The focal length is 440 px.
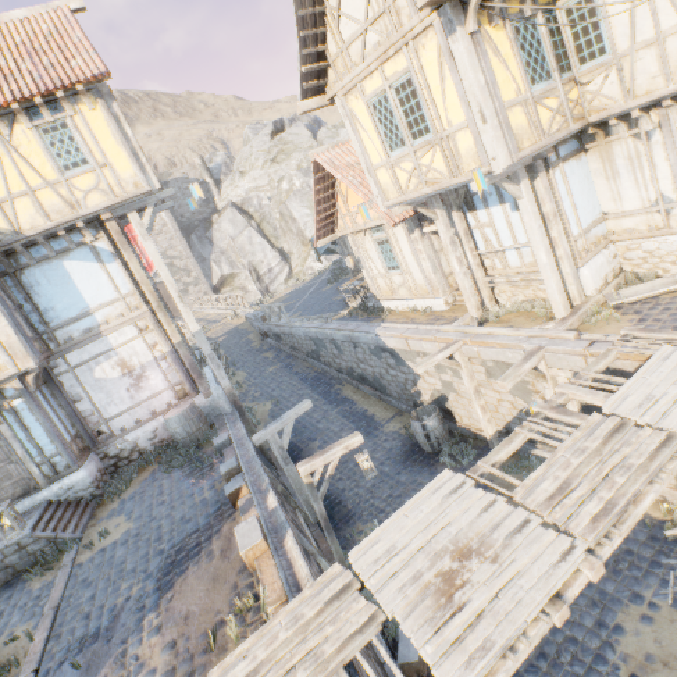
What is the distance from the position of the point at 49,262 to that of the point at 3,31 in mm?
6603

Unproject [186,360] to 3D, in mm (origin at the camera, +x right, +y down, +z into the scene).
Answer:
(-4546, 597, 13908)

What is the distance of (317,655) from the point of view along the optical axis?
5411mm

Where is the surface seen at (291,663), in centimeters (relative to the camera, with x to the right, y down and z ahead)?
(-51, 366, 546)

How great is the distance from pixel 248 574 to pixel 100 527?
18.8 ft

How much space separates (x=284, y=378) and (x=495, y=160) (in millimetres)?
15419

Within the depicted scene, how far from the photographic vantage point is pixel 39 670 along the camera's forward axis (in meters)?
7.80

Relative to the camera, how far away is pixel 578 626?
7761mm

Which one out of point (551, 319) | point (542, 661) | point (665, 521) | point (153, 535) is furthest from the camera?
point (551, 319)

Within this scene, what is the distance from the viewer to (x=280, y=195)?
48.1 meters

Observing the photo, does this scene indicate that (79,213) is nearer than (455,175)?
No

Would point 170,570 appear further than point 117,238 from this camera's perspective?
No

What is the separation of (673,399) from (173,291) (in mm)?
12327

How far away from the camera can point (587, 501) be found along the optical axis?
550cm

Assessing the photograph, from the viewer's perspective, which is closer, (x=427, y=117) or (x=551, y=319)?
(x=427, y=117)

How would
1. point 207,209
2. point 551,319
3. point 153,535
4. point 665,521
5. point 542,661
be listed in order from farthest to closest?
point 207,209, point 551,319, point 153,535, point 665,521, point 542,661

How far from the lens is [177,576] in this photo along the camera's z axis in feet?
27.4

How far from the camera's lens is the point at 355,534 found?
12116 mm

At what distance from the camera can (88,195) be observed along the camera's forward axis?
12.0 m

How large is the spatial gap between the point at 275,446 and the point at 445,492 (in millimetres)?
6176

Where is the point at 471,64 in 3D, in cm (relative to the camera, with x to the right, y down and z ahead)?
(239, -490, 739)

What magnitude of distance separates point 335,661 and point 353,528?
702 cm

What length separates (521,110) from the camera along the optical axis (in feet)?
26.4
